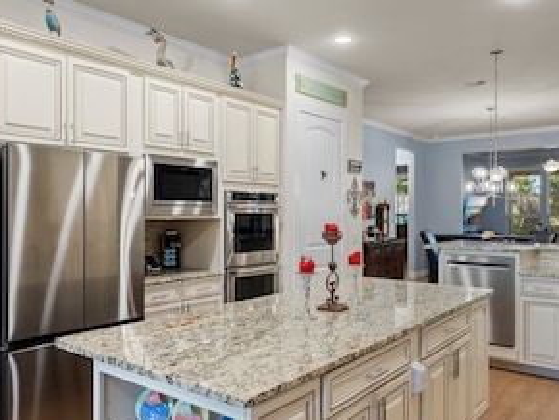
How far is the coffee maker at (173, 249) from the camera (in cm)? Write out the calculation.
Endpoints: (171, 229), (171, 269)
Physical span ≈ 33.5 cm
Apparent span = 269 - 229 = 40 px
Focal length ≈ 500 px
Depth = focal length * physical span / apparent span = 500 * 33.5 / 40 = 418.8 cm
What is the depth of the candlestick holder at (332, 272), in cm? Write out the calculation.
Endpoints: (326, 225), (333, 313)
Physical span ≈ 42.2 cm
Apparent span = sqrt((333 - 326)^2 + (313 - 225)^2) = 88 px
Depth = focal length * physical span / apparent span = 500 * 42.2 / 88 = 239.8 cm
